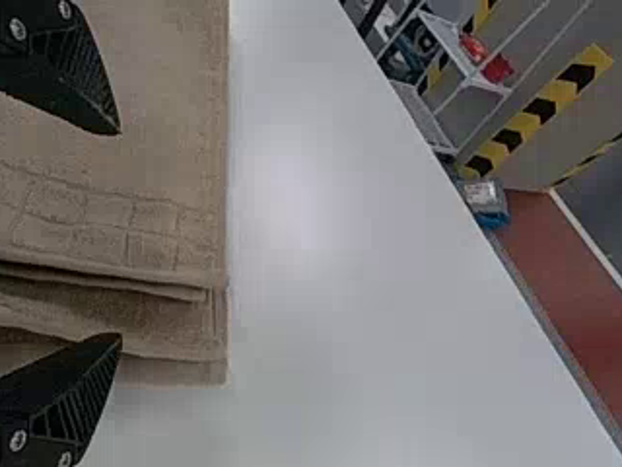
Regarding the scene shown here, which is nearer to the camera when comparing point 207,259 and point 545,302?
point 207,259

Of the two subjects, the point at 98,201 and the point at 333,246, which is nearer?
the point at 98,201

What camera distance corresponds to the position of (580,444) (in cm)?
35.4

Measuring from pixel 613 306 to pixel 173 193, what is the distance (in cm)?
268.5

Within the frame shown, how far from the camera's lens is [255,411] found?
24.2 cm

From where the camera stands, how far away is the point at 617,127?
2.34m

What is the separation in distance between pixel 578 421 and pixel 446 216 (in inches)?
8.46

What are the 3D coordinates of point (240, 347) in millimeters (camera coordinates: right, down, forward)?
(-45, 71, 261)

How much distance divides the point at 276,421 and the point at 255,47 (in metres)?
0.41

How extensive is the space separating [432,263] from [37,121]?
0.34m

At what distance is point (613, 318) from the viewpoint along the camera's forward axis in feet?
7.38

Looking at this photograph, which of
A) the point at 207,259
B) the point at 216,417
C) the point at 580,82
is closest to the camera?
the point at 216,417

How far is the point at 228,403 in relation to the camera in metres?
0.24

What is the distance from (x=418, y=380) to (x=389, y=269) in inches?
3.74

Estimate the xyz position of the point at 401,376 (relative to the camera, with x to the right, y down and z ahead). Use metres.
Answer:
(0.064, 0.103, 0.309)

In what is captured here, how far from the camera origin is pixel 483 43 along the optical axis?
2.28 m

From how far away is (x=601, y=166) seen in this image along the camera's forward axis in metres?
3.69

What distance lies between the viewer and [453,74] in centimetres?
240.7

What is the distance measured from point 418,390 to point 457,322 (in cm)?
8.7

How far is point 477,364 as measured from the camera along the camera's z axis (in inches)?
13.85

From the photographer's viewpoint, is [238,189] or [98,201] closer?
[98,201]

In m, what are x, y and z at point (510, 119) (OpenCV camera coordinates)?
(0.969, -0.556, 2.117)

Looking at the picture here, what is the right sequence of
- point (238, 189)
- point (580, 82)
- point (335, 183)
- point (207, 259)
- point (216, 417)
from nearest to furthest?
point (216, 417)
point (207, 259)
point (238, 189)
point (335, 183)
point (580, 82)
